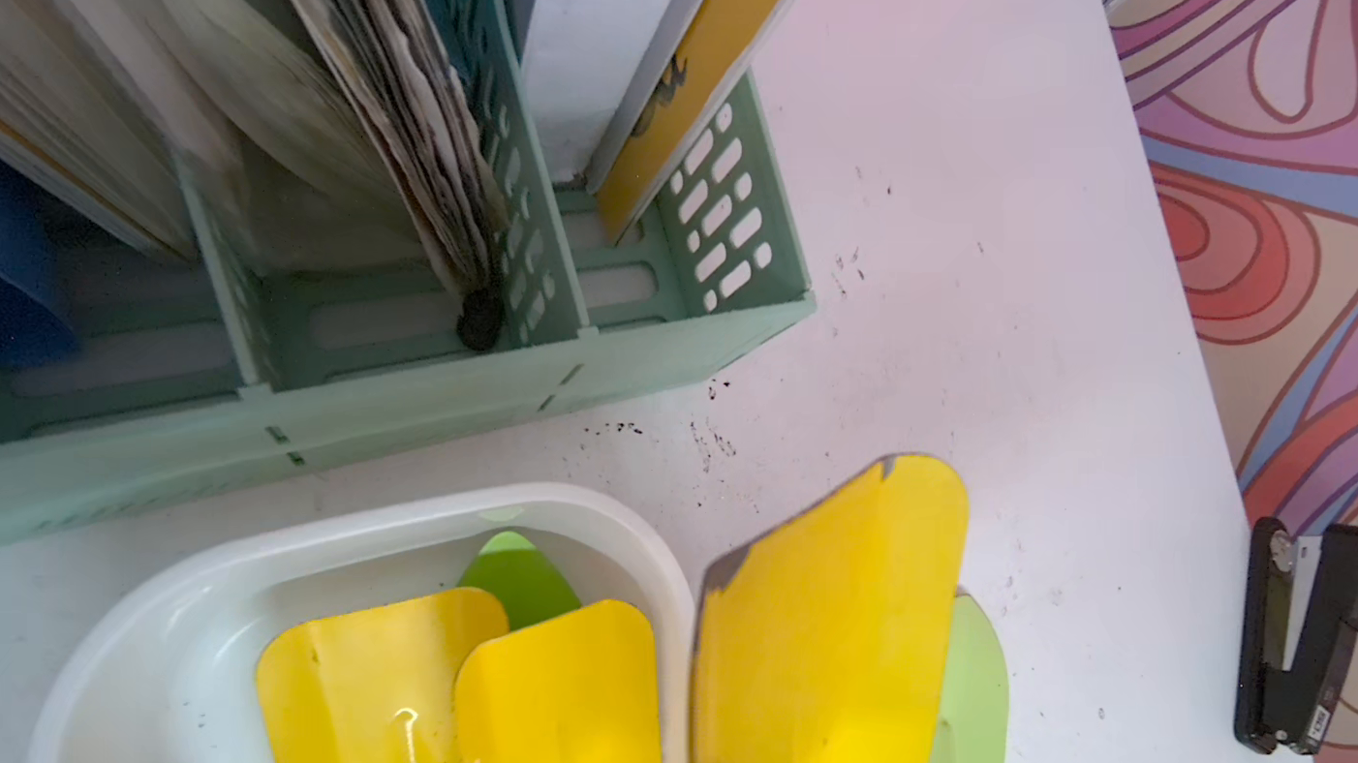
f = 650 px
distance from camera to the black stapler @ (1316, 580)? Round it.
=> Maybe 44 cm.
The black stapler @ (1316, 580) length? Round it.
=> 14 cm end to end.
